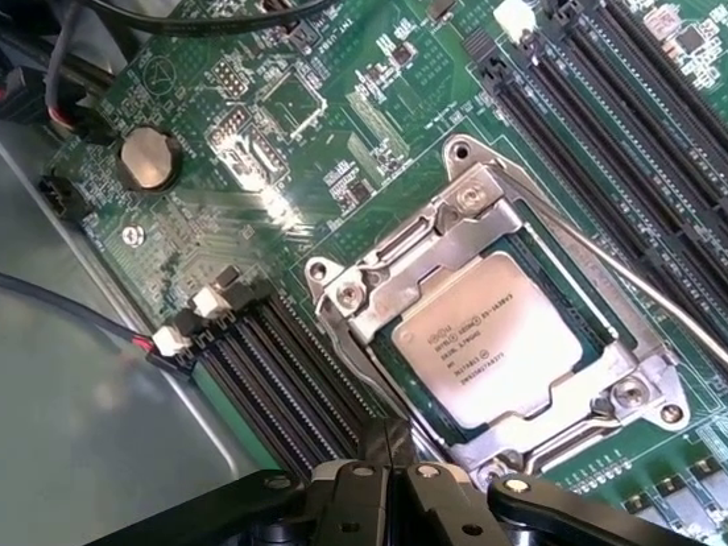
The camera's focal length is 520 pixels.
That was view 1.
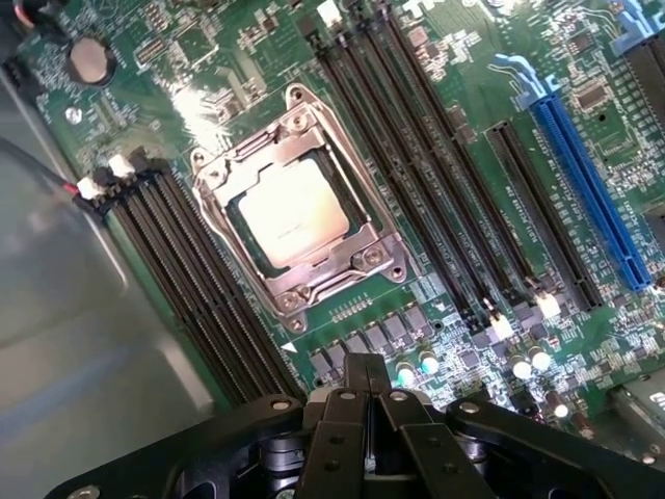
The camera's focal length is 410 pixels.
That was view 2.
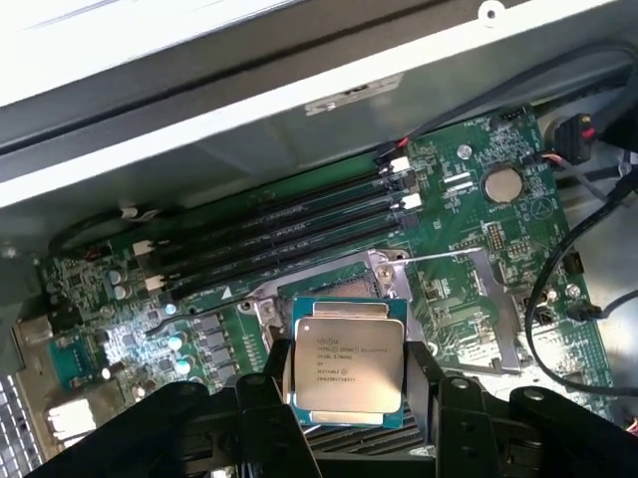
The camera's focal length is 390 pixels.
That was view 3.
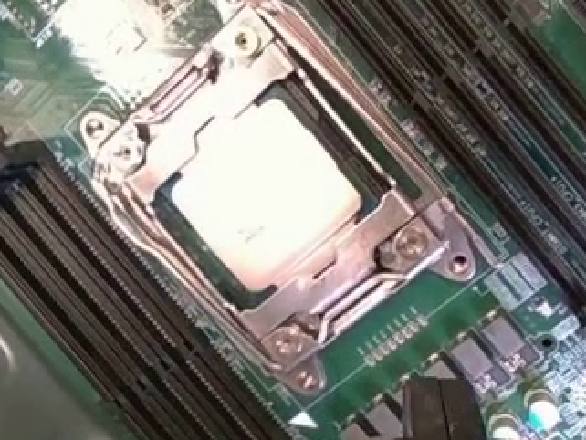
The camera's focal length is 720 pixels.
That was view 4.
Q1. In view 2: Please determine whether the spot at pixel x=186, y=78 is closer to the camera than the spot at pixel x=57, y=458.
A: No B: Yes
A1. A

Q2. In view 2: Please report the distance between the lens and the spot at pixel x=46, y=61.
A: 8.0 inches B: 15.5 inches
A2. A

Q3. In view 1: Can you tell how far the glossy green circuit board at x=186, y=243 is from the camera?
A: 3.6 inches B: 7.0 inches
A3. B

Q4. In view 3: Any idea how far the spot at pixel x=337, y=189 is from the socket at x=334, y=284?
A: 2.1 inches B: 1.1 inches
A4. A

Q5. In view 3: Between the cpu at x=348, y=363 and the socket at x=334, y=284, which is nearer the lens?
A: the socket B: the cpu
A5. B

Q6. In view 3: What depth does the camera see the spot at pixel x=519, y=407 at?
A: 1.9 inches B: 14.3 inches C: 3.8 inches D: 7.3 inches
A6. C

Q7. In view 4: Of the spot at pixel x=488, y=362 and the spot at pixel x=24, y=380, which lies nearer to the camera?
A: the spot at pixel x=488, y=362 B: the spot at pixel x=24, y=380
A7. A

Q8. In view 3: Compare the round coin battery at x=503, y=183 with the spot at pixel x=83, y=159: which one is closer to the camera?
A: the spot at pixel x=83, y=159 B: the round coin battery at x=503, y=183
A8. A

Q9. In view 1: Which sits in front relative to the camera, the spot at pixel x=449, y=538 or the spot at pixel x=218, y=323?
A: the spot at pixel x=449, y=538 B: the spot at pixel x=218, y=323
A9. A

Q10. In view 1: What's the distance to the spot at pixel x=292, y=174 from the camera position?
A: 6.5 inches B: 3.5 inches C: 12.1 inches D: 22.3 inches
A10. A

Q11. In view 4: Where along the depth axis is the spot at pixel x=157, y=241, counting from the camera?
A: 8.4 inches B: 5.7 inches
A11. A

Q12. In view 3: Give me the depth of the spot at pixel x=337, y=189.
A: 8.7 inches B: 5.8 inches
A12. A

